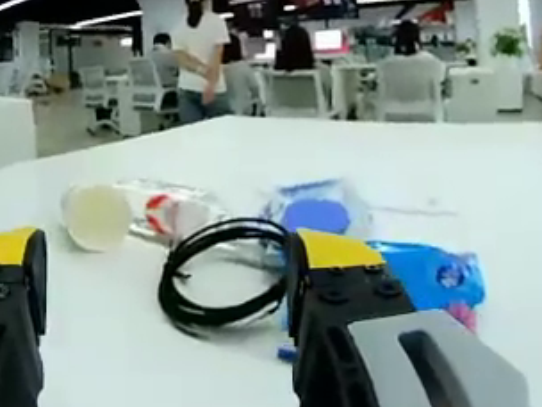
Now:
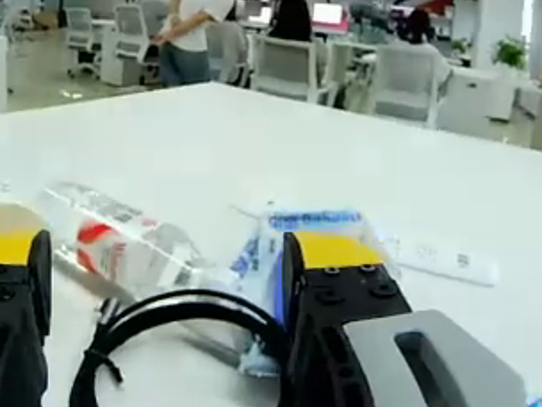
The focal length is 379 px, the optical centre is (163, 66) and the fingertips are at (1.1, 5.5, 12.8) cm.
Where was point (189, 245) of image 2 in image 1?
[222, 200]
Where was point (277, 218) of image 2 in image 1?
[286, 190]
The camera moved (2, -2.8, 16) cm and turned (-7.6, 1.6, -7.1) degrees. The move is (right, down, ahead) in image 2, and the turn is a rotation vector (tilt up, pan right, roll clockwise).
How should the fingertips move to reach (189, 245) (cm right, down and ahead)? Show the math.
In image 1: (222, 200)
Lens distortion: large, but it mostly cancels out here
Without the rotation = (222, 200) rotated by (7.6, -1.6, 7.1) degrees = (196, 151)
Shift in y = 151 - 245 = -94 px
Pixels from centre = 151 - 66 = 85 px
Depth = (focal length · move down - pixels from centre · move ahead) / shift = (379 · (-2.8) - 85 · 16) / (-94) = (-1061.2 - 1360) / (-94) = -2421.2 / (-94) = 25.8 cm
Right of the camera ≈ 1.9 cm
Down from the camera ≈ 13.3 cm
From the fingertips = (right, down, depth) - fingertips = (1.9, 13.3, 25.8) - (1.1, 5.5, 12.8) = (0.8, 7.8, 13.0) cm
Would closing now pinch that exact spot? no
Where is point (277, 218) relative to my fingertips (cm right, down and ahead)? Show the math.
In image 1: (286, 190)
Lens distortion: large, but it mostly cancels out here
Without the rotation = (286, 190) rotated by (7.6, -1.6, 7.1) degrees = (258, 149)
Shift in y = 149 - 218 = -69 px
Pixels from centre = 149 - 66 = 83 px
Depth = (focal length · move down - pixels from centre · move ahead) / shift = (379 · (-2.8) - 83 · 16) / (-69) = (-1061.2 - 1328) / (-69) = -2389.2 / (-69) = 34.6 cm
Right of the camera ≈ 11.4 cm
Down from the camera ≈ 15.3 cm
From the fingertips = (right, down, depth) - fingertips = (11.4, 15.3, 34.6) - (1.1, 5.5, 12.8) = (10.3, 9.8, 21.8) cm
Would closing now pinch that exact spot? no
